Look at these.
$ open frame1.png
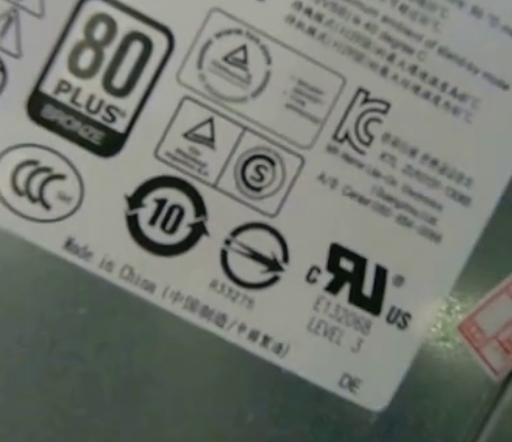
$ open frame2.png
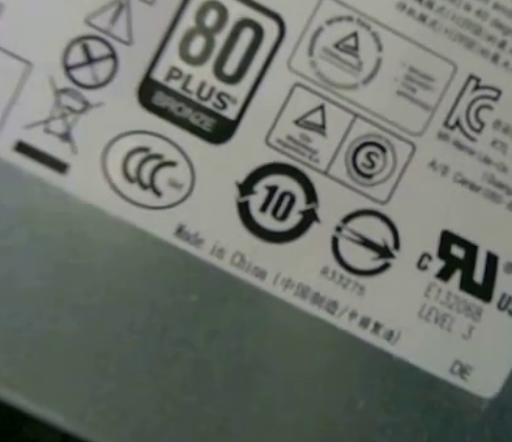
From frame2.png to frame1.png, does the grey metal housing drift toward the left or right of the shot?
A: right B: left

B

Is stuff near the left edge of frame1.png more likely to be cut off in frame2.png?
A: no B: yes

A

